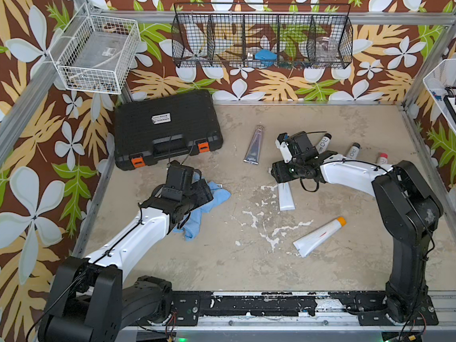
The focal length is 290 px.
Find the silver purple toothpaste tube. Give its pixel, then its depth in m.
(252, 157), 1.057 m
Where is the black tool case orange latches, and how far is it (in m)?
(157, 128), 1.070 m
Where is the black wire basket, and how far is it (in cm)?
(235, 35), 100.4 cm
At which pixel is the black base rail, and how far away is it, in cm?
(369, 308), 75.8 cm
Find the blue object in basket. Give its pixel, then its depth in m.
(267, 57), 0.967 m
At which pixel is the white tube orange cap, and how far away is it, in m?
(305, 243), 0.863 m
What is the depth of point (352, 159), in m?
1.031
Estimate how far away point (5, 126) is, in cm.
61.4
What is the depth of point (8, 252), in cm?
64.5
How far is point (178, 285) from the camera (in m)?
0.801
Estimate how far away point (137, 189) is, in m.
0.981
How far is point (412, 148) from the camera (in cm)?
110.2
